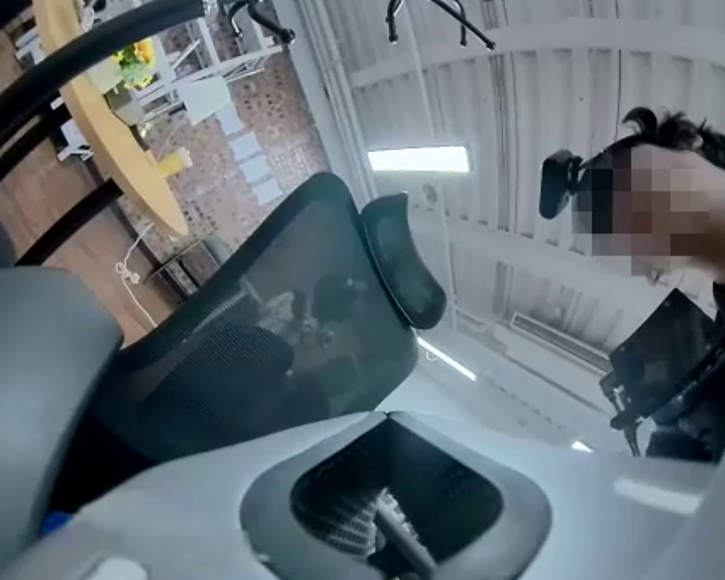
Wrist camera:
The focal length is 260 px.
Q: Give a pixel on a headrest, and its distance along the optical axis in feet.
A: (405, 266), 2 feet
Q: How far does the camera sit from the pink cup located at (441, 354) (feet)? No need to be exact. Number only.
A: Not in view.
